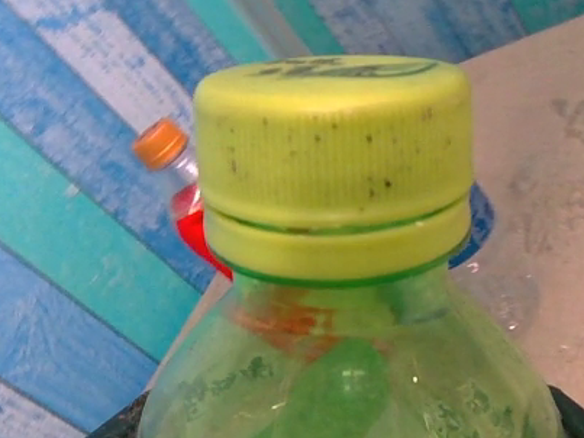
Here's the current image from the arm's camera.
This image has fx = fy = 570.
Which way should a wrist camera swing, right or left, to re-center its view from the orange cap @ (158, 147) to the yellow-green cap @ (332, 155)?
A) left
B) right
B
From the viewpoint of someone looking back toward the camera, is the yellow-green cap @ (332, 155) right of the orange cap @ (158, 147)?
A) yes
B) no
B
